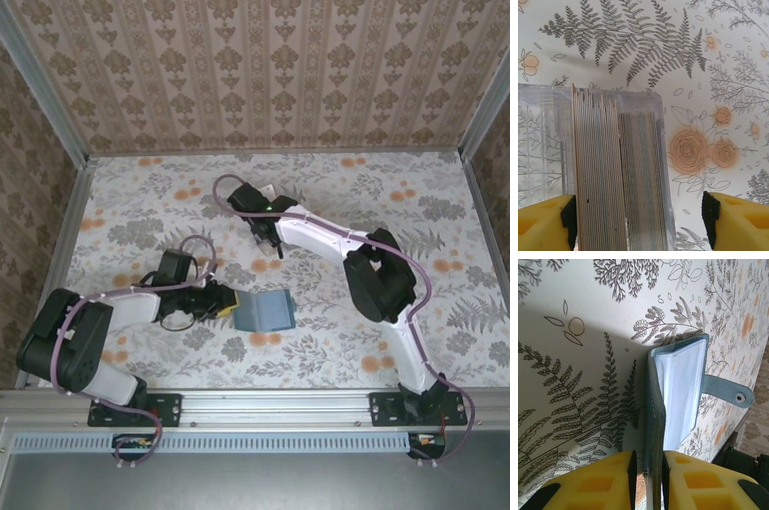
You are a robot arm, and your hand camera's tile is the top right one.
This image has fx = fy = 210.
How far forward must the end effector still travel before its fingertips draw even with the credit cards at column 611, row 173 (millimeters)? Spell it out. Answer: twelve millimetres
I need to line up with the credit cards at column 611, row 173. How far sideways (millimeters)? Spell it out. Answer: fourteen millimetres to the left
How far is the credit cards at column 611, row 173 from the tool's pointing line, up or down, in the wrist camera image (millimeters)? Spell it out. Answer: seven millimetres up
